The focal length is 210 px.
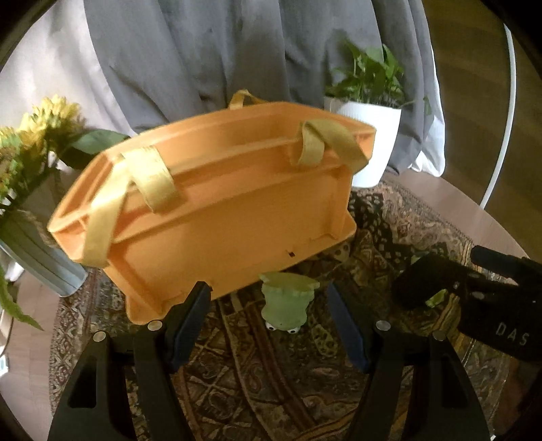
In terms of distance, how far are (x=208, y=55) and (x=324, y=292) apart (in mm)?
391

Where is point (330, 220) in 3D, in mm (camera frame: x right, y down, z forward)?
(69, -11, 230)

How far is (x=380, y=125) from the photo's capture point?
0.257 metres

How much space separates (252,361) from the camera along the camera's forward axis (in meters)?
0.155

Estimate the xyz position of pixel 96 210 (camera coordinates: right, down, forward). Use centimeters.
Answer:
(-10.1, -1.1, 9.0)

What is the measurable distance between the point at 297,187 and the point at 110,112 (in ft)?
1.227

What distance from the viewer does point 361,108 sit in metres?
0.245

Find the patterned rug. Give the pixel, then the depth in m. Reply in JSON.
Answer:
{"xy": [271, 389], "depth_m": 0.135}

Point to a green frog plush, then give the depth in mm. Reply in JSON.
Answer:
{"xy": [286, 307], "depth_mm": 167}

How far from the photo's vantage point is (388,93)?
0.248 metres

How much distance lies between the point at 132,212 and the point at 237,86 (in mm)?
297

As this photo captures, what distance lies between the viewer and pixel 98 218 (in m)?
0.092

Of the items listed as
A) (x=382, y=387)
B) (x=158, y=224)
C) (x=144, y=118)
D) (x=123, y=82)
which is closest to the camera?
(x=382, y=387)

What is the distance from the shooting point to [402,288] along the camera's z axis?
163mm

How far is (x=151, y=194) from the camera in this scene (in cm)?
10.3

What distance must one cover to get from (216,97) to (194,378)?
15.92 inches

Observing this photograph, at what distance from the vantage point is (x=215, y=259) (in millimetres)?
184

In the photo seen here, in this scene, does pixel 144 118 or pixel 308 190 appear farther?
pixel 144 118

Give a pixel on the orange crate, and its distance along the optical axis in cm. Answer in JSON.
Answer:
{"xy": [216, 210], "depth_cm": 14.8}

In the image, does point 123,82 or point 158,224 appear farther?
point 123,82
